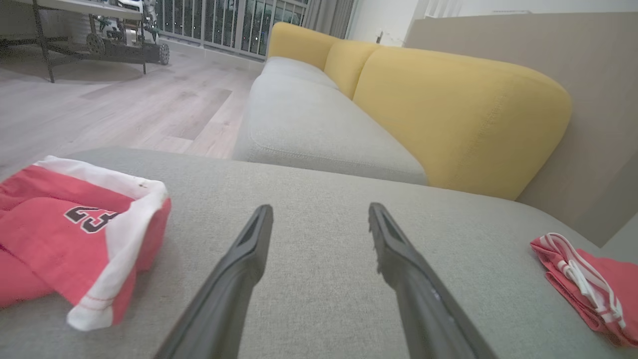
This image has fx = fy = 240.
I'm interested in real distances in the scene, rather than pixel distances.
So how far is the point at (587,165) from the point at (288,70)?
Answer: 65.4 in
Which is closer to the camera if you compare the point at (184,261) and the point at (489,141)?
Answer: The point at (184,261)
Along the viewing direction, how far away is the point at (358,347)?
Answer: 7.7 in
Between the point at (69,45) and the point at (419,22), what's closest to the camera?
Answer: The point at (419,22)
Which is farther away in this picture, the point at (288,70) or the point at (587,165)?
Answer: The point at (288,70)
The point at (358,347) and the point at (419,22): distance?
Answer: 76.5 in
